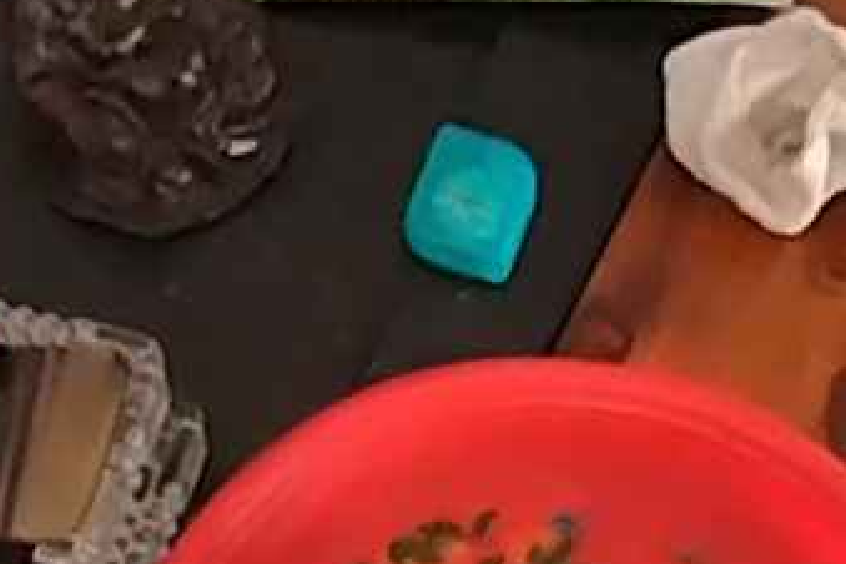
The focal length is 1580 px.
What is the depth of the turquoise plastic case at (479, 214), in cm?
54.5
